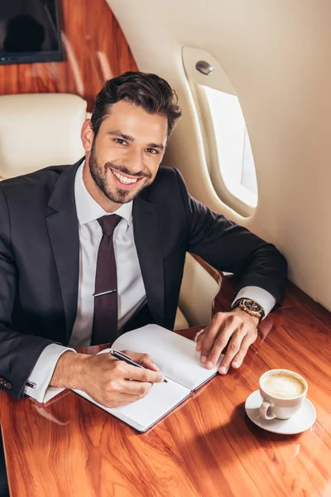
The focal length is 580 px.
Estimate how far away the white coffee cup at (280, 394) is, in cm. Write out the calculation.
Endpoints: (283, 369), (283, 419)
Physical size ~ 11.6 cm
Size in the image = 419 - 369 = 50 px
Distance from the camera = focal length * physical size / size in the image = 580 * 11.6 / 50 = 134.6 cm
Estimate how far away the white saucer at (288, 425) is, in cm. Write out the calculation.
Endpoints: (244, 408), (316, 419)
Physical size ~ 16.7 cm
Size in the image = sqrt((316 - 244)**2 + (419 - 408)**2) = 73 px
Distance from the camera = focal length * physical size / size in the image = 580 * 16.7 / 73 = 132.7 cm
